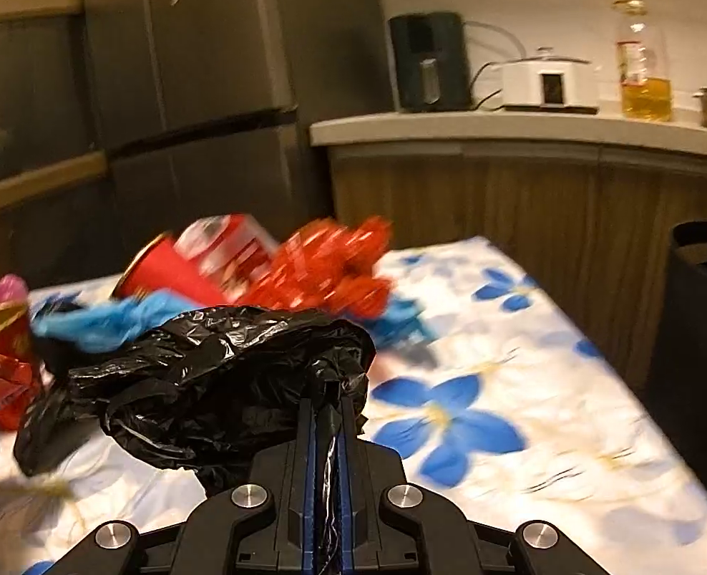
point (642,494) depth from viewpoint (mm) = 177
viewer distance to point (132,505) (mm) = 199
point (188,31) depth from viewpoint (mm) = 860
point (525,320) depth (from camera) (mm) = 372
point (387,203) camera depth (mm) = 993
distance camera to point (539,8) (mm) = 1067
